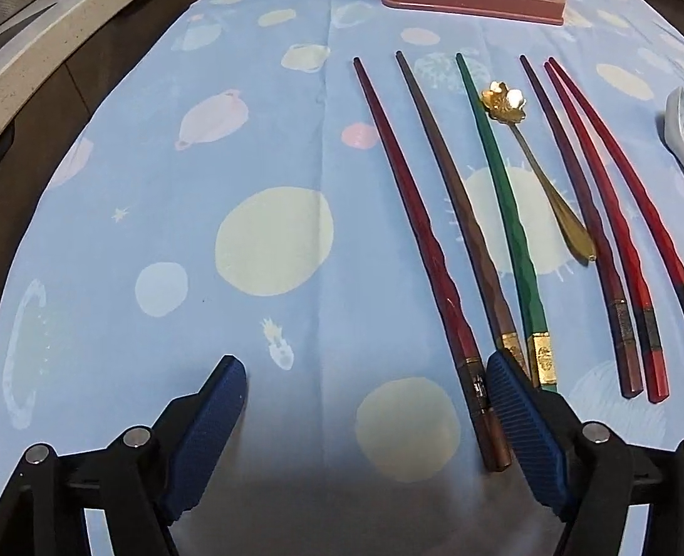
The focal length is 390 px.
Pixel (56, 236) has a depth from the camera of 6.6 in.
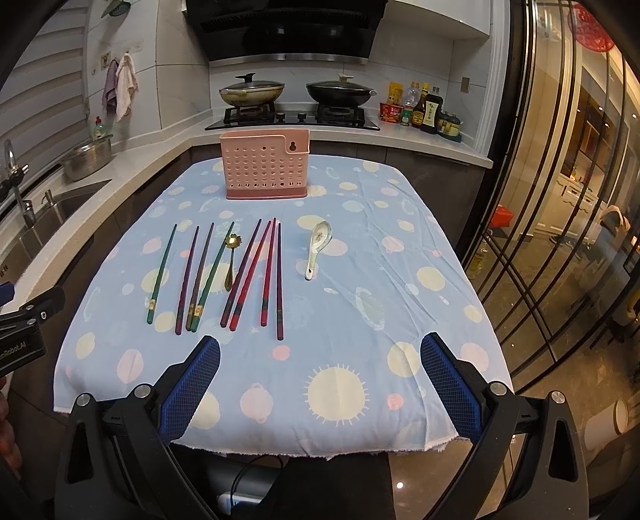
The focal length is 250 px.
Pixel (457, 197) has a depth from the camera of 40.8 in.
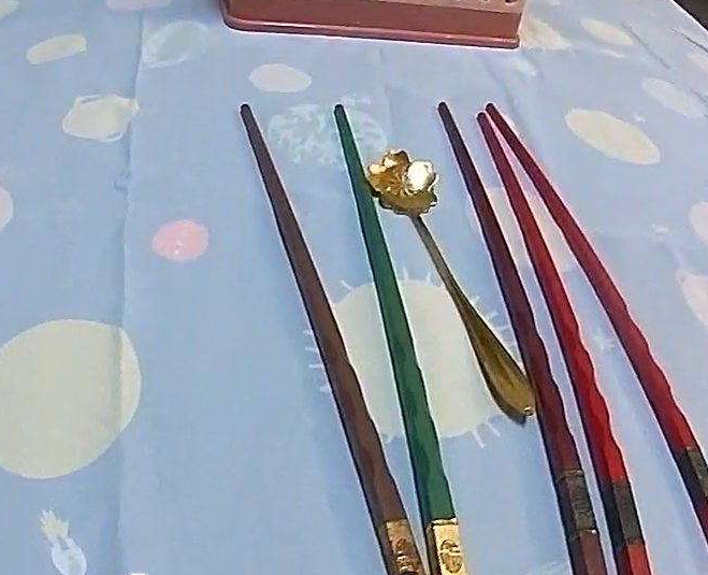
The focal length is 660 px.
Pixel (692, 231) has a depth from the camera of 11.2 in.
